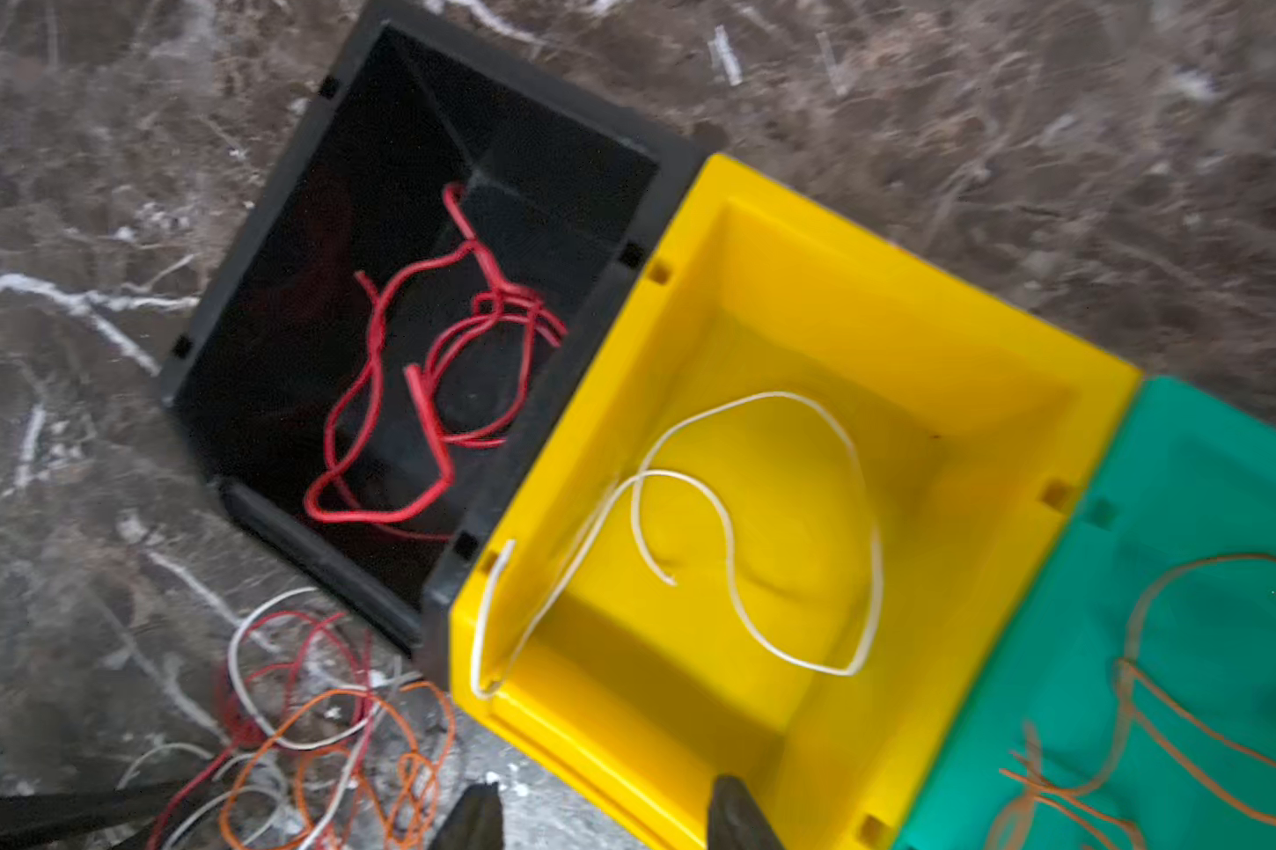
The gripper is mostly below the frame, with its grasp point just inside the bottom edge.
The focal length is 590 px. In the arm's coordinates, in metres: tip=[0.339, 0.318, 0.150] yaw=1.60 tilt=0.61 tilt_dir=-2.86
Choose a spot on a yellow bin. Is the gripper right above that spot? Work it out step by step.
Yellow bin: at (642, 697)
Going straight down, the gripper lands at: (666, 666)
Error right in the image ≈ -0.008 m
Error up in the image ≈ -0.011 m
Image right, in the arm's axes = (cos(yaw), sin(yaw)) = (cos(1.60), sin(1.60)) = (-0.029, 1.000)
Image up, in the arm's axes = (-sin(yaw), cos(yaw)) = (-1.000, -0.029)
Move = error right × image right + error up × image up = -0.008 × (-0.029, 1.000) + (-0.011) × (-1.000, -0.029) = (0.011, -0.008) m
Target = tip + move = (0.339, 0.318) + (0.011, -0.008) = (0.350, 0.310) m
Distance to move = √(0.011² + (-0.008)²) = 0.014 m
Lined up (within 0.02 m)? 0.014 < 0.02, so yes
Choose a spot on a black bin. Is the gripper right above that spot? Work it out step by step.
Black bin: at (431, 111)
Going straight down, the gripper lands at: (666, 666)
Error right in the image ≈ -0.080 m
Error up in the image ≈ 0.188 m
Image right, in the arm's axes = (cos(yaw), sin(yaw)) = (cos(1.60), sin(1.60)) = (-0.029, 1.000)
Image up, in the arm's axes = (-sin(yaw), cos(yaw)) = (-1.000, -0.029)
Move = error right × image right + error up × image up = -0.080 × (-0.029, 1.000) + 0.188 × (-1.000, -0.029) = (-0.186, -0.085) m
Target = tip + move = (0.339, 0.318) + (-0.186, -0.085) = (0.153, 0.233) m
Distance to move = √((-0.186)² + (-0.085)²) = 0.205 m
Lined up (within 0.02 m)? 0.205 ≥ 0.02, so no
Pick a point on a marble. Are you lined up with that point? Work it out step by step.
Marble: at (1147, 136)
Going straight down, the gripper lands at: (666, 666)
Error right in the image ≈ 0.179 m
Error up in the image ≈ 0.183 m
Image right, in the arm's axes = (cos(yaw), sin(yaw)) = (cos(1.60), sin(1.60)) = (-0.029, 1.000)
Image up, in the arm's axes = (-sin(yaw), cos(yaw)) = (-1.000, -0.029)
Move = error right × image right + error up × image up = 0.179 × (-0.029, 1.000) + 0.183 × (-1.000, -0.029) = (-0.188, 0.174) m
Target = tip + move = (0.339, 0.318) + (-0.188, 0.174) = (0.151, 0.492) m
Distance to move = √((-0.188)² + 0.174²) = 0.256 m
Lined up (within 0.02 m)? 0.256 ≥ 0.02, so no
